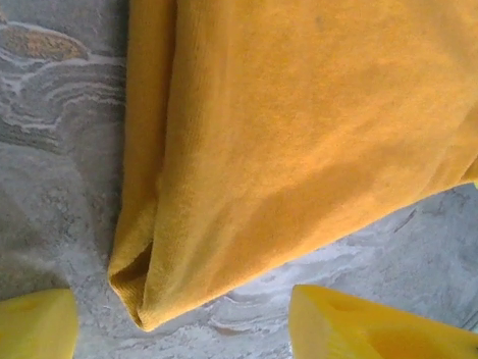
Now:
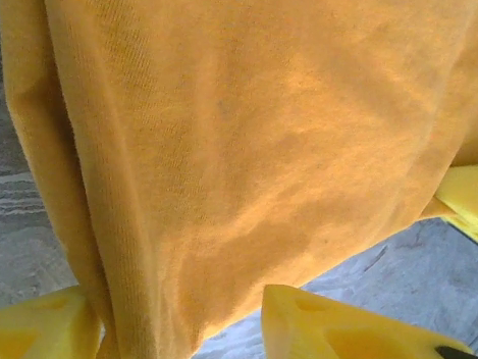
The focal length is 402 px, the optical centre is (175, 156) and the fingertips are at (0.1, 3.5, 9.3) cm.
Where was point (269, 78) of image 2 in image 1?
out of view
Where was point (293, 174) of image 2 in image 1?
[370, 108]
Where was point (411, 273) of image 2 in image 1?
[430, 242]
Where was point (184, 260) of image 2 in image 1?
[266, 185]
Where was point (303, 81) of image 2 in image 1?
[393, 6]
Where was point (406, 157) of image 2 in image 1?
[463, 106]
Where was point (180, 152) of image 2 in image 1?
[278, 64]
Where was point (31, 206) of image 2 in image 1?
[124, 97]
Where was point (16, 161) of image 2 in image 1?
[116, 42]
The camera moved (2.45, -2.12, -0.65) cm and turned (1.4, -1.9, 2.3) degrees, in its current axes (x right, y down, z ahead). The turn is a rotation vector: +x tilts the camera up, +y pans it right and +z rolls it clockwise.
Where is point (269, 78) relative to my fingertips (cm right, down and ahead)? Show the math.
Match in image 1: out of view, so can't triangulate
Estimated depth ≈ 11.4 cm
Right of the camera = (x - centre x) × depth / focal length = (269 - 175) × 11.4 / 402 = 2.7 cm
Down from the camera = (y - centre y) × depth / focal length = (78 - 156) × 11.4 / 402 = -2.2 cm
Offset = (right, down, depth) - fingertips = (2.7, -2.2, 11.4) - (0.1, 3.5, 9.3) = (2.6, -5.7, 2.1) cm
Is that point where the fingertips would close? no
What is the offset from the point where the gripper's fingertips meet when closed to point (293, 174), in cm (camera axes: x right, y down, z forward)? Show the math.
Match in image 1: (370, 108)
Lens distortion: small
Without the rotation = (370, 108) rotated by (-1.4, 1.9, -2.3) degrees = (384, 109)
Disparity in x = 384 - 293 = 91 px
Pixels from centre = 384 - 175 = 209 px
Depth = (focal length × move right - pixels from centre × move ahead) / disparity = (402 × 2.45 - 209 × (-0.65)) / 91 = (984.9 - (-135.85)) / 91 = 1120.75 / 91 = 12.3 cm
Right of the camera = (x - centre x) × depth / focal length = (293 - 175) × 12.3 / 402 = 3.6 cm
Down from the camera = (y - centre y) × depth / focal length = (174 - 156) × 12.3 / 402 = 0.6 cm
Offset = (right, down, depth) - fingertips = (3.6, 0.6, 12.3) - (0.1, 3.5, 9.3) = (3.5, -2.9, 3.0) cm
Is that point where the fingertips would close? no
